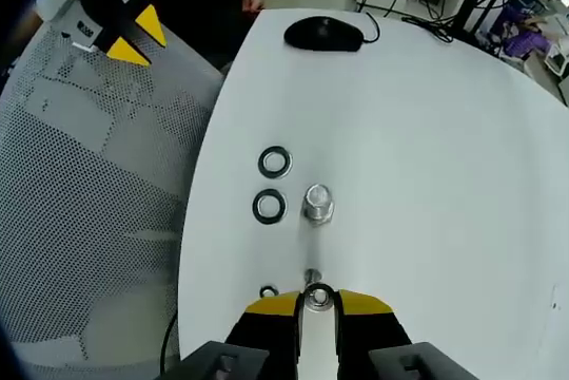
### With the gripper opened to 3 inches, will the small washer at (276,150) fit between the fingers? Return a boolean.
True

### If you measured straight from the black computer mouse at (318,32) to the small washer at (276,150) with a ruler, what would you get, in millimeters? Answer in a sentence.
Measured in 3D, the distance from the black computer mouse at (318,32) to the small washer at (276,150) is 183 millimeters.

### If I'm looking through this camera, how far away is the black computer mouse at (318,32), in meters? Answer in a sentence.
From the viewpoint of this photo, the black computer mouse at (318,32) is 0.245 meters away.

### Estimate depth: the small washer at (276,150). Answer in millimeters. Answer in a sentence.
The small washer at (276,150) appears at a camera distance of 231 millimeters.

